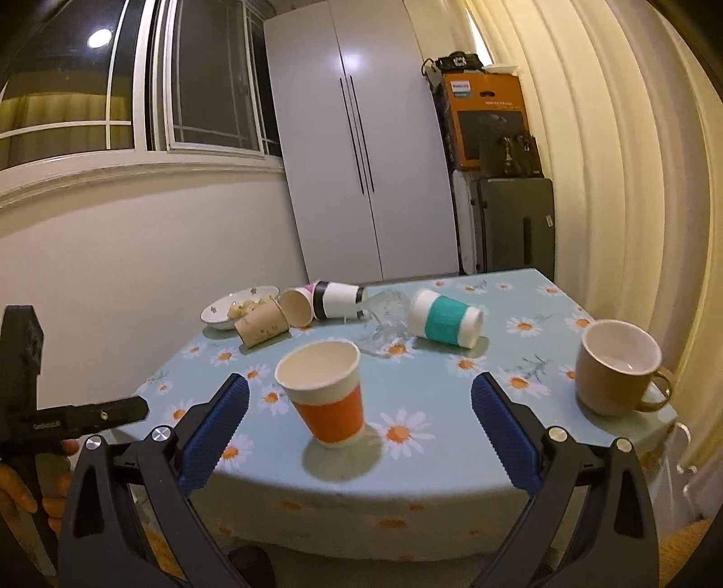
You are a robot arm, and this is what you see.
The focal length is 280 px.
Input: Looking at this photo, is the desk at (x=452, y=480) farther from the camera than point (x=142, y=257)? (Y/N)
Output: N
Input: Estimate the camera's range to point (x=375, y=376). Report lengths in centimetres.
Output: about 34.6 cm
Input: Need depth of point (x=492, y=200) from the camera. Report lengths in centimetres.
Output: about 106.4 cm
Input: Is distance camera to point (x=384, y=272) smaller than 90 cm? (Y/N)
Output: N
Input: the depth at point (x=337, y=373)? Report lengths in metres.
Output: about 0.248 m
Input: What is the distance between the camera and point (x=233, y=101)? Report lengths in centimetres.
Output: about 113.1 cm
